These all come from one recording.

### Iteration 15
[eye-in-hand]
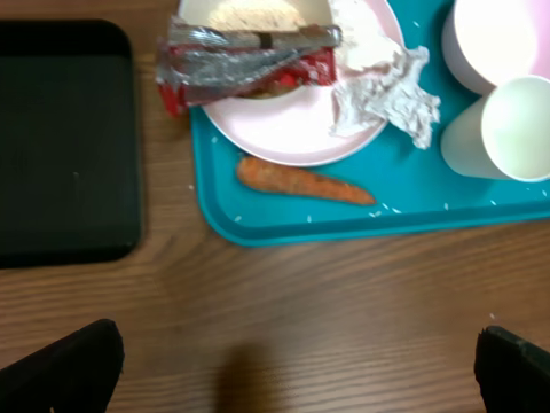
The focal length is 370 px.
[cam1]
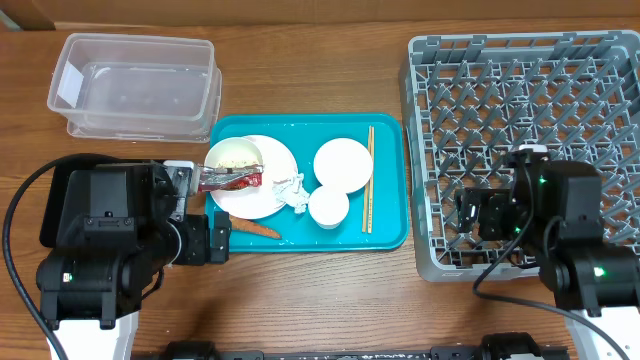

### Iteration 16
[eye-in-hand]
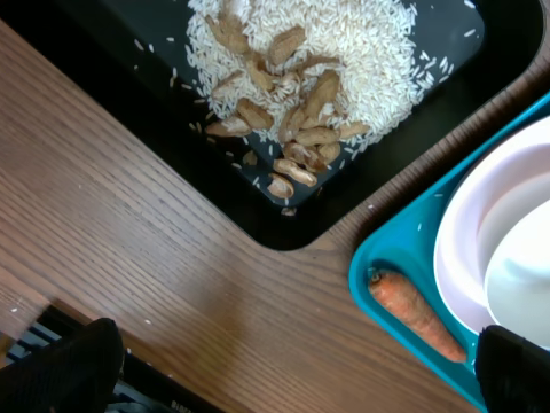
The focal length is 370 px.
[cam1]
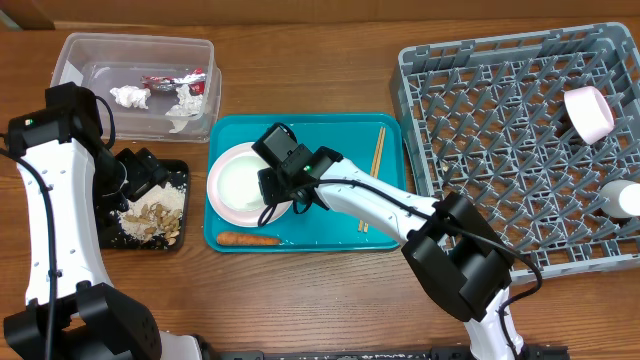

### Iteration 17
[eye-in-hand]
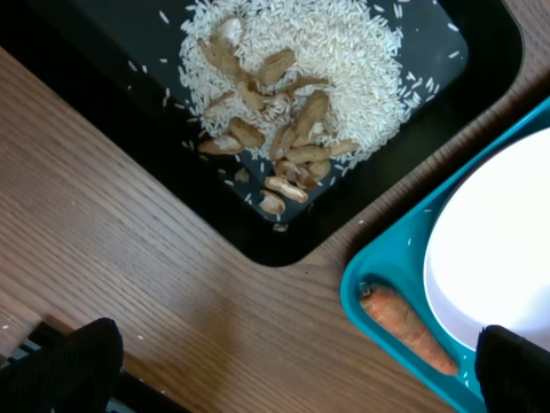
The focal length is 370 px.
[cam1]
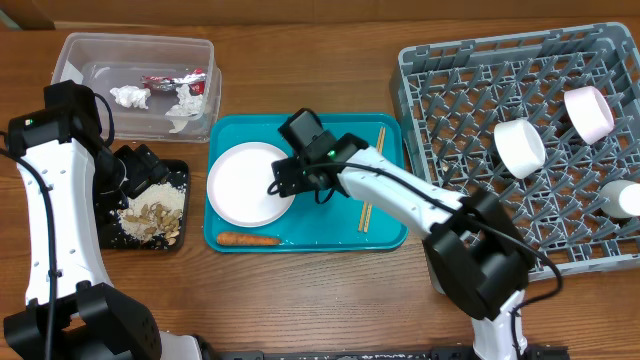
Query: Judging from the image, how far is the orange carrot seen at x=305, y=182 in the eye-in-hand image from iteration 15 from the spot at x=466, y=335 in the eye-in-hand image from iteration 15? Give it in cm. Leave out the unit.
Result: 21.4
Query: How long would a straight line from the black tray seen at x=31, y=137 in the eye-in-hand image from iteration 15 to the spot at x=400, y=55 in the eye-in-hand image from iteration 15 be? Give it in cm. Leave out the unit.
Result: 32.0
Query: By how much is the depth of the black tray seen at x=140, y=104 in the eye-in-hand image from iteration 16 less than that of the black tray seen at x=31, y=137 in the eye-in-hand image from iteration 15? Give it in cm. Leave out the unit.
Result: 10.3
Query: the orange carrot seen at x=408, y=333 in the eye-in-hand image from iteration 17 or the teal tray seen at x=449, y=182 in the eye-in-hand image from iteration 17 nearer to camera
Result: teal tray
